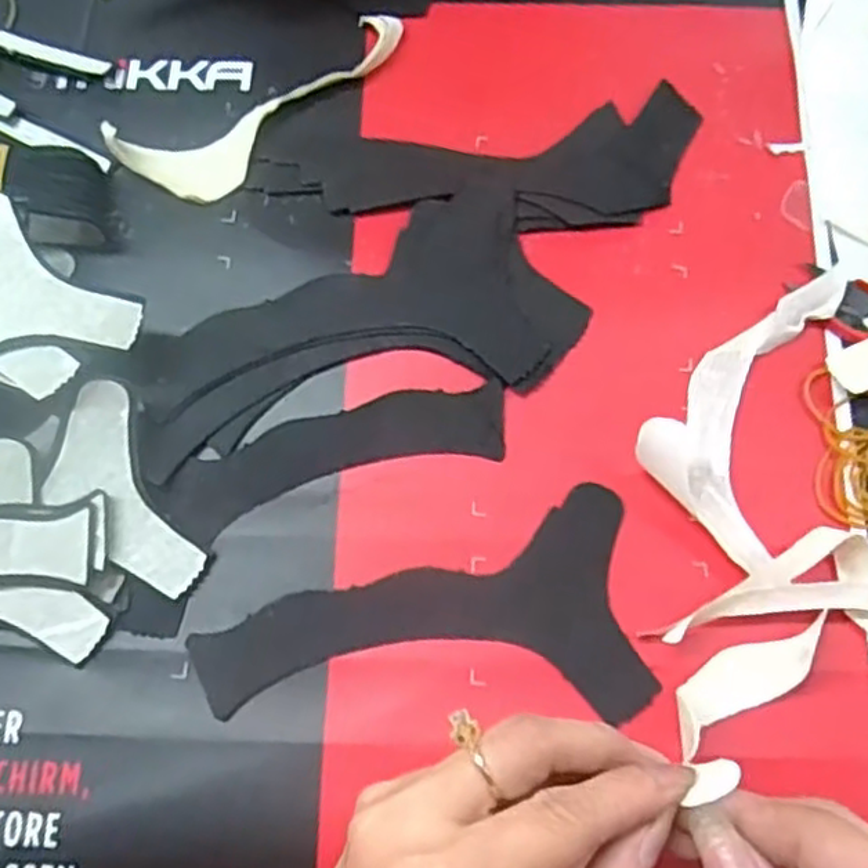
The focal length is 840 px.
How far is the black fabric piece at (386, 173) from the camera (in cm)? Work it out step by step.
Opposite edges: (249, 179), (694, 137)
Real size ≈ 22.2 cm
Size in the image = √((694 − 249)² + (179 − 137)²) = 447 px
Distance from the camera = focal length × real size / size in the image = 840 × 22.2 / 447 = 41.7 cm
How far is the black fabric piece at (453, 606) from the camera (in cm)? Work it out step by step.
Opposite edges: (196, 672), (624, 510)
Real size ≈ 19.3 cm
Size in the image = √((624 − 196)² + (672 − 510)²) = 458 px
Distance from the camera = focal length × real size / size in the image = 840 × 19.3 / 458 = 35.4 cm
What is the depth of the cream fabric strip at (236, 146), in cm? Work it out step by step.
Opposite edges: (107, 151), (403, 30)
Real size ≈ 16.0 cm
Size in the image = √((403 − 107)² + (151 − 30)²) = 320 px
Distance from the camera = focal length × real size / size in the image = 840 × 16.0 / 320 = 42.0 cm
